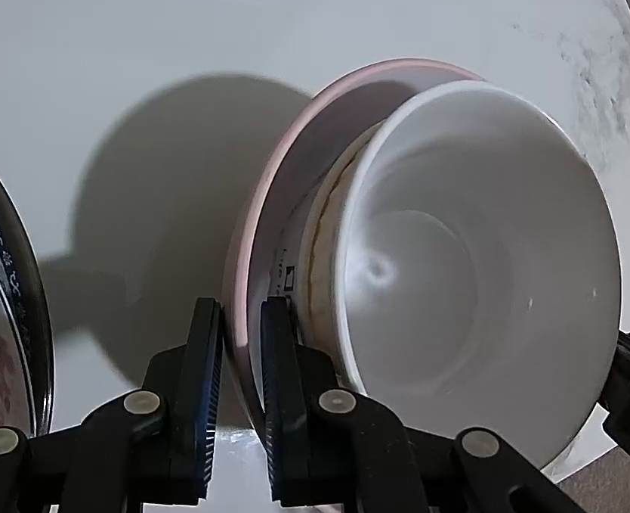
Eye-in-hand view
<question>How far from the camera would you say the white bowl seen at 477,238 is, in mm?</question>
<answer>170 mm</answer>
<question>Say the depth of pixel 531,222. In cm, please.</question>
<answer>16.1 cm</answer>
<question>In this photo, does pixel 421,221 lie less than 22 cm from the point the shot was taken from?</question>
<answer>Yes</answer>
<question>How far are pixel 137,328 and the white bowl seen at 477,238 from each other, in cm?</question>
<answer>13.4 cm</answer>
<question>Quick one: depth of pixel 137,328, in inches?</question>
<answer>6.6 in</answer>
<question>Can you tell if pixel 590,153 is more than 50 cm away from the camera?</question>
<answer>No</answer>
